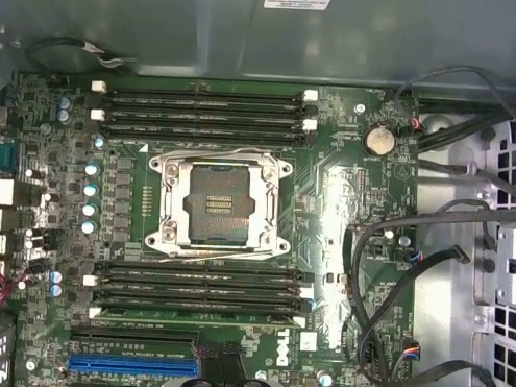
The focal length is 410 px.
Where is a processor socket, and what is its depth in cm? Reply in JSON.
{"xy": [218, 195], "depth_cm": 29.8}
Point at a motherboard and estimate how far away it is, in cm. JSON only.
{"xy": [183, 209], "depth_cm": 29.7}
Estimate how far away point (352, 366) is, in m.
0.293
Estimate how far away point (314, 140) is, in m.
0.297
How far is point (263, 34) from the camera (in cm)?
23.3
